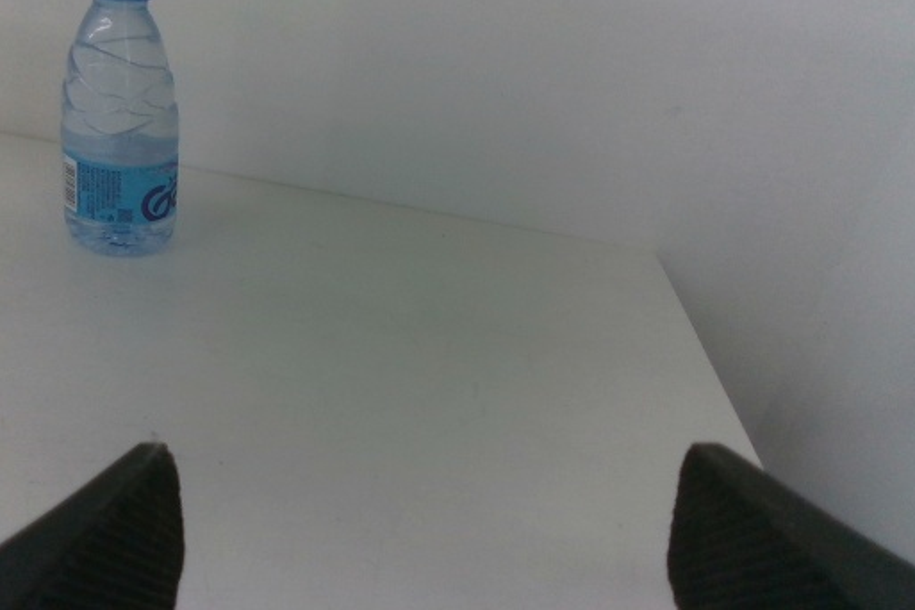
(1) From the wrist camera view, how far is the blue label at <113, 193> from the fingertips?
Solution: About 41.0 centimeters straight-line.
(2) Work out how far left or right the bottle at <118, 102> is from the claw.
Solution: Maybe 15.9 centimeters to the left.
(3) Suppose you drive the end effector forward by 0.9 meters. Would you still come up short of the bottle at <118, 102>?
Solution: Nope
